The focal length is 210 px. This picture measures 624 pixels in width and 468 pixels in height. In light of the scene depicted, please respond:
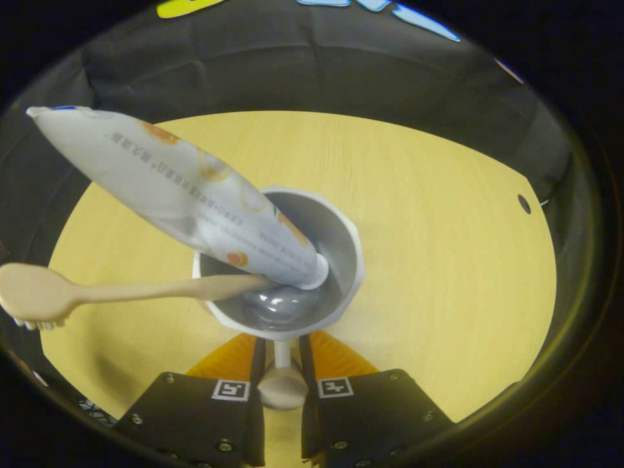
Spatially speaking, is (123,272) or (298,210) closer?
(298,210)

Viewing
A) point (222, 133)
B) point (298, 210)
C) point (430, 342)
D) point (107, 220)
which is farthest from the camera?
point (222, 133)

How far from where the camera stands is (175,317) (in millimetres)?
163

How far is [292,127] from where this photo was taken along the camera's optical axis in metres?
0.301

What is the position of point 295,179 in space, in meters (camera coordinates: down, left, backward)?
(-0.074, 0.019, -0.245)

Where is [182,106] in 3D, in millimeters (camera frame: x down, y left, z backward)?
(-464, 379, -441)

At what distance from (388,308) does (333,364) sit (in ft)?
0.371

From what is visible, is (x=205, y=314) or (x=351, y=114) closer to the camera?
(x=205, y=314)

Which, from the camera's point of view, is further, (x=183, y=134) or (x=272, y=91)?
(x=272, y=91)

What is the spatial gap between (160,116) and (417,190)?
0.745 meters

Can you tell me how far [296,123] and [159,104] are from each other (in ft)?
1.719

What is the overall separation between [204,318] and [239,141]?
28.2 centimetres

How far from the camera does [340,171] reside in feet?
0.835

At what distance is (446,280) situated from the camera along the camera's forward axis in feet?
0.629

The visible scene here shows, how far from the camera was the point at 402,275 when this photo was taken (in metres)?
0.194

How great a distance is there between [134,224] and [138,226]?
1.2 cm

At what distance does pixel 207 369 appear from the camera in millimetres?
69

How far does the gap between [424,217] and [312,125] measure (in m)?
0.235

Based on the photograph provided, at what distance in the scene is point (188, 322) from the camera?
0.163 m

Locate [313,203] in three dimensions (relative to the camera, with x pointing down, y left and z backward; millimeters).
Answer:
(-19, -1, -115)

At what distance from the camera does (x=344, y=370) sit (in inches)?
3.06

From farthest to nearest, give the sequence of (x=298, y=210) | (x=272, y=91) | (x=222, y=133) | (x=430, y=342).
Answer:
(x=272, y=91) → (x=222, y=133) → (x=430, y=342) → (x=298, y=210)

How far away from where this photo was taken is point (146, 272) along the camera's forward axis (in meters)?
0.181
